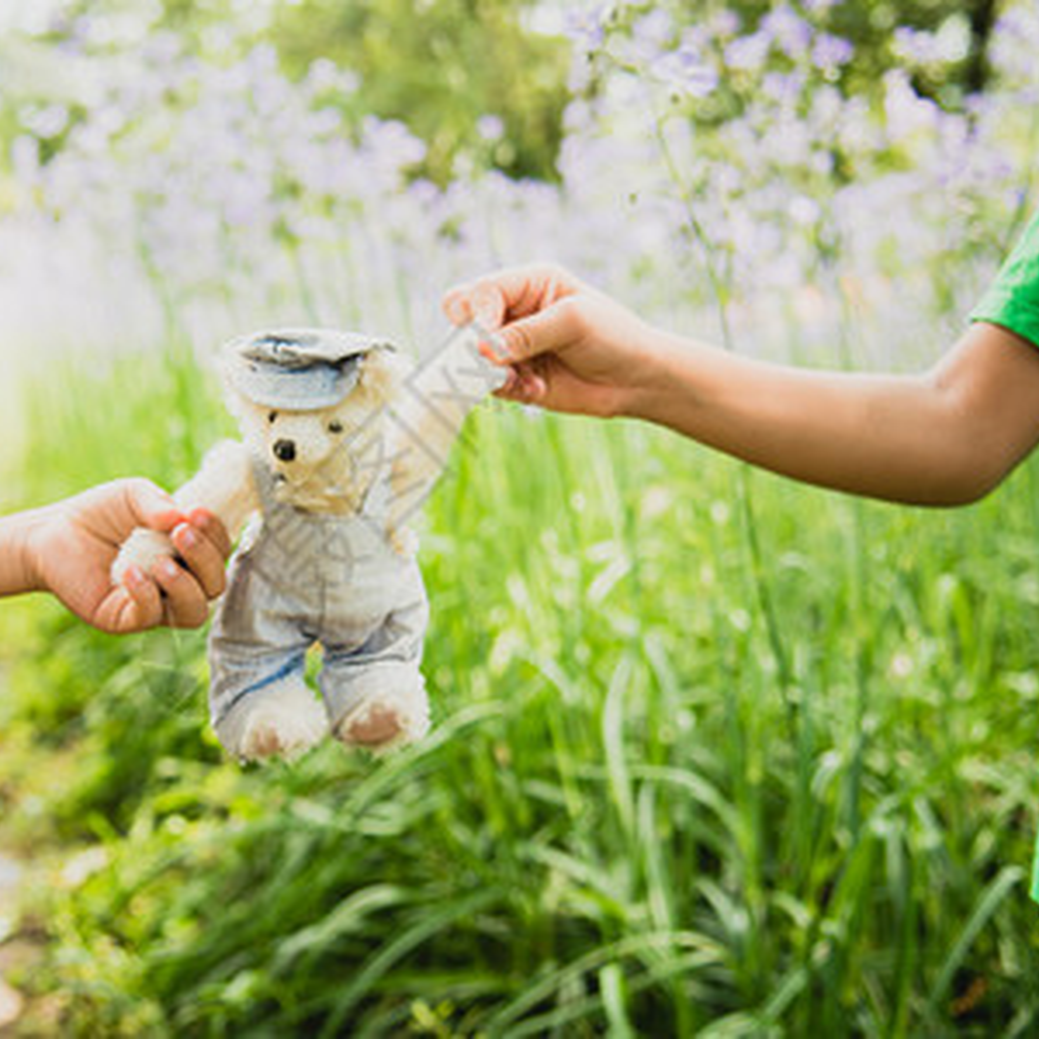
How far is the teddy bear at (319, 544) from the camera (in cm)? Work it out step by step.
Opposite edges: (360, 333), (264, 761)
Physical size ≈ 31.2 cm
Apparent size = sqrt((360 - 264)^2 + (761 - 333)^2) = 439 px
Focal length ≈ 1250 px
Distance = focal length * physical size / apparent size = 1250 * 31.2 / 439 = 88.8 cm
